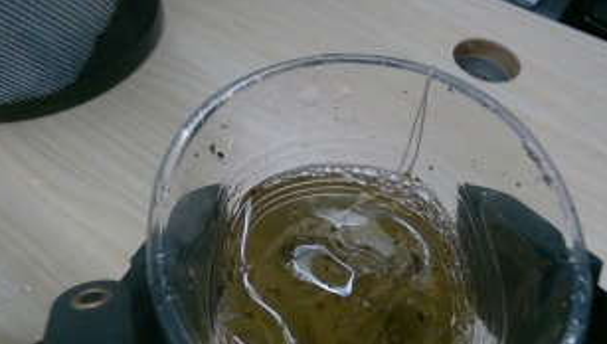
- Next: pixel x=44, y=115 or pixel x=309, y=208, which is closer to the camera?
- Going with pixel x=309, y=208.
- how far away is pixel x=105, y=252 from the camera in this shot
- Somewhere near 21.2 centimeters.
- What is the true 3D distance from pixel x=362, y=111 to pixel x=580, y=129?
- Somewhere around 21.9 centimeters.
- Which is nearer to the camera, would you say: pixel x=398, y=32 or pixel x=78, y=107?
- It's pixel x=78, y=107.
- Find out if pixel x=362, y=111 is farther than 7 centimeters from the camera
- yes
- Work out how far pixel x=309, y=208 is from pixel x=78, y=107.
- I'd say 19.4 centimeters.
- Estimate how far from the lens pixel x=580, y=129 is.
- 27.9 centimeters or so.
